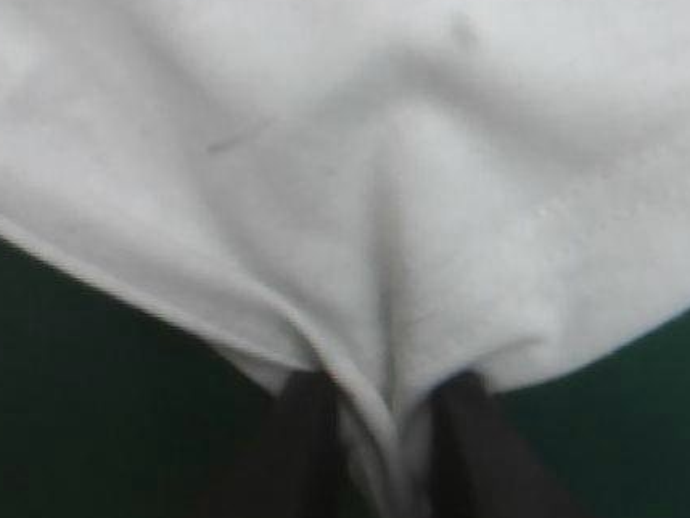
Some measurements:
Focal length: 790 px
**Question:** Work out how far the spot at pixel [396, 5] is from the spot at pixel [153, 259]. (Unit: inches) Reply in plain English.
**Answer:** The estimated distance from the spot at pixel [153, 259] to the spot at pixel [396, 5] is 1.9 in.

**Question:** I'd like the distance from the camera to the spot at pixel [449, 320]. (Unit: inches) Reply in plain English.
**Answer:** The spot at pixel [449, 320] lies at roughly 4.3 in from the camera.

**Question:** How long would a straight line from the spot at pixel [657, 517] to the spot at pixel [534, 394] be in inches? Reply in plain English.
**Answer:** The spot at pixel [657, 517] and the spot at pixel [534, 394] are 1.1 in apart.

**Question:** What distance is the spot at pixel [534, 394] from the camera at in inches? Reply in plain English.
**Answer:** From where the picture was taken, the spot at pixel [534, 394] is about 4.4 in away.

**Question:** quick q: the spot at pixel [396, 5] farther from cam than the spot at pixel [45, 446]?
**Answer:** No

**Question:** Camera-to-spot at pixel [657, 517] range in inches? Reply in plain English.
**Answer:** The spot at pixel [657, 517] has a depth from the camera of 4.6 in.

